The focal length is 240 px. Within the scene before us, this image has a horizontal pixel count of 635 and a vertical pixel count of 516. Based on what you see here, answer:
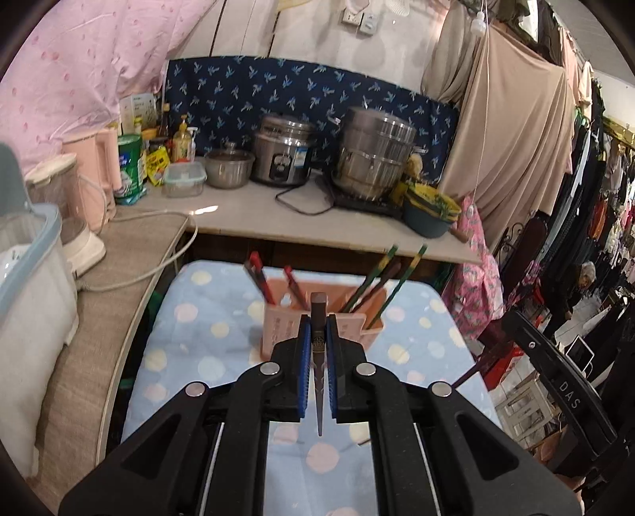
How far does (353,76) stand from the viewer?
2.859 ft

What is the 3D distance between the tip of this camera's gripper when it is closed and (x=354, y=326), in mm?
222

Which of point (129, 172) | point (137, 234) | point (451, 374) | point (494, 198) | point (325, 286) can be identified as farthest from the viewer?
point (494, 198)

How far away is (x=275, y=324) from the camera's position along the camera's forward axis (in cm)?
32.4

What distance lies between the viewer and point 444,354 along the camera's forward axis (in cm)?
46.4

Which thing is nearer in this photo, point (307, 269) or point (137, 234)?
point (137, 234)

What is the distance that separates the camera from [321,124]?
1014 mm

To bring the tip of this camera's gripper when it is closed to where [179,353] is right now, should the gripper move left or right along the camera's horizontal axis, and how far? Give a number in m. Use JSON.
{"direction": "left", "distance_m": 0.238}

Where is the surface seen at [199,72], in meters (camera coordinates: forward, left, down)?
(0.761, 0.533, -0.829)

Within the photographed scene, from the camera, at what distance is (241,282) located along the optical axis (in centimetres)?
52.6

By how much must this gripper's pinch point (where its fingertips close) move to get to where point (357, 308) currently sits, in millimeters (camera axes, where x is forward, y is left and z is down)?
(215, -57, 39)

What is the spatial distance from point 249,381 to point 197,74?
1225 millimetres

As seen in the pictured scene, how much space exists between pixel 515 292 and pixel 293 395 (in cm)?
165.3

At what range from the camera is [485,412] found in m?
0.343

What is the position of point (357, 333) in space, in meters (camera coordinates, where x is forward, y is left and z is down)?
(0.349, -0.059, 0.114)

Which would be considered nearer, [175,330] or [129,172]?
[175,330]

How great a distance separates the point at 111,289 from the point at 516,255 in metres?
1.816

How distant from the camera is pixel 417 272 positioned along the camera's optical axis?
0.986m

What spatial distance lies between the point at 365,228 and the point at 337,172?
0.834 feet

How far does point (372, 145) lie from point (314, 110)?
414mm

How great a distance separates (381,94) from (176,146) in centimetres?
94.0

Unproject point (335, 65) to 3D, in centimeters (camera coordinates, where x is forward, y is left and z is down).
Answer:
(91.9, -8.6, -93.9)

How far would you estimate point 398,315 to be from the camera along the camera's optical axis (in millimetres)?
545

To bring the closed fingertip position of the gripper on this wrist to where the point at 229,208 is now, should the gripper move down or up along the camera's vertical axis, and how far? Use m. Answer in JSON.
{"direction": "up", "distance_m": 0.186}

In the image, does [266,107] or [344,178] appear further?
[266,107]

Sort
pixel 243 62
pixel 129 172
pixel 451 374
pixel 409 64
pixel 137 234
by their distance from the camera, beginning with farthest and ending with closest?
pixel 409 64, pixel 243 62, pixel 129 172, pixel 137 234, pixel 451 374

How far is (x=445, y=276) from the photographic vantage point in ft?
3.320
